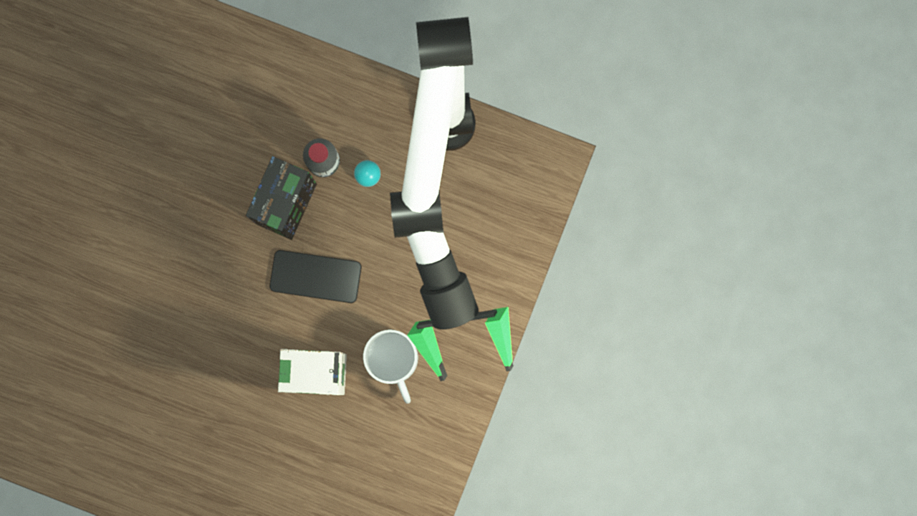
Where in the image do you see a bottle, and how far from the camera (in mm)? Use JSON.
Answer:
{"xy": [321, 158], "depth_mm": 3092}

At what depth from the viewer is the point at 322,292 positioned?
10.440ft

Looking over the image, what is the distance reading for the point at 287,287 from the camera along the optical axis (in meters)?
3.183

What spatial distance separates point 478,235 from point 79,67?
70.8cm

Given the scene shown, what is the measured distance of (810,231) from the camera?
156.17 inches

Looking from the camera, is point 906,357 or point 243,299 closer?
point 243,299

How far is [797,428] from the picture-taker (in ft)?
12.927

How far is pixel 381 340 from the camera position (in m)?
3.181

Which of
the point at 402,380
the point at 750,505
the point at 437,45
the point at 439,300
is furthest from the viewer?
the point at 750,505

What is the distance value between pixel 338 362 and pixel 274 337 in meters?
0.212

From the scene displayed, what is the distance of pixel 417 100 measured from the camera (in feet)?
8.782

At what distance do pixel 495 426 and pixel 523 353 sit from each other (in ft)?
0.514

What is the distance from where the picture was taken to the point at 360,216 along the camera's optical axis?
3199mm

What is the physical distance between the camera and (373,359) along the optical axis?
317.9 centimetres

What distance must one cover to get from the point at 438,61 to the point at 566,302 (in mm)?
1420

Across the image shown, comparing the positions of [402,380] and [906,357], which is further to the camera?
[906,357]

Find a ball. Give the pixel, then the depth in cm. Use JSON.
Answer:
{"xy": [367, 173], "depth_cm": 316.0}

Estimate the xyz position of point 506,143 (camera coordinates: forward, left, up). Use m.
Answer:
(3.206, -0.078, 0.186)

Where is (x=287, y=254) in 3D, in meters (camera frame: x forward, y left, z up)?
(3.186, 0.277, 0.005)
